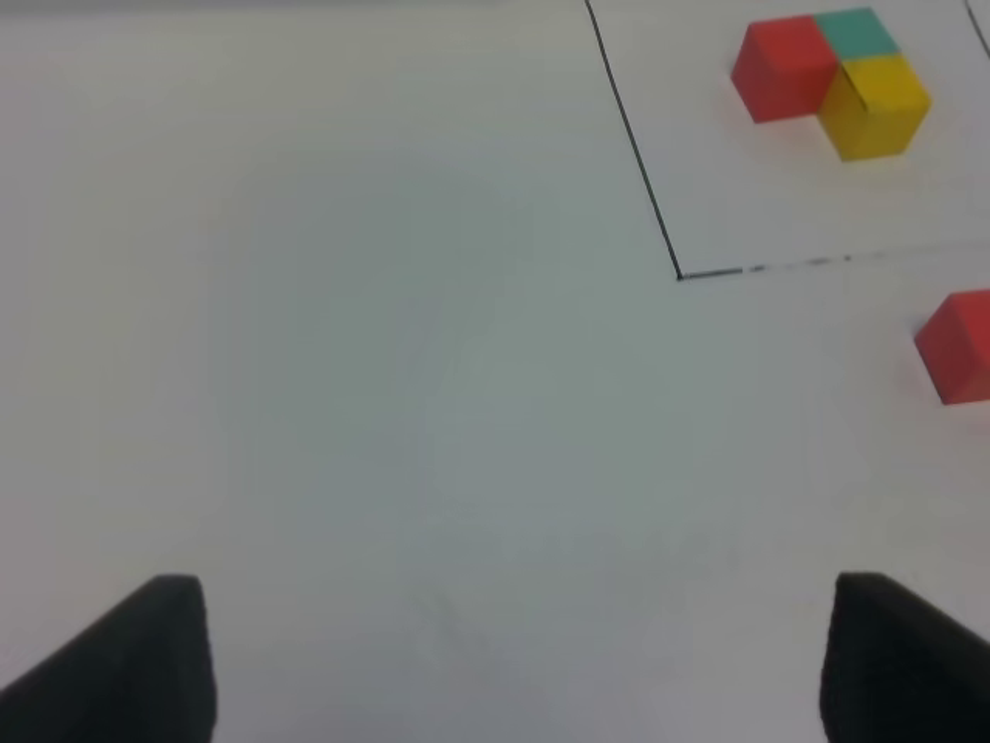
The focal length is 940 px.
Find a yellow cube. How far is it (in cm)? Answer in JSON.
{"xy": [874, 107], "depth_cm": 49.2}
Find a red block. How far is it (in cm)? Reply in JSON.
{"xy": [785, 68], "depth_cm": 50.9}
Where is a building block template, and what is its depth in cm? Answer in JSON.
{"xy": [832, 65], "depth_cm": 51.0}
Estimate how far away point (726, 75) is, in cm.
54.7
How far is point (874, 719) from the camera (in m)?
0.108
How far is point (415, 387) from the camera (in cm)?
43.6
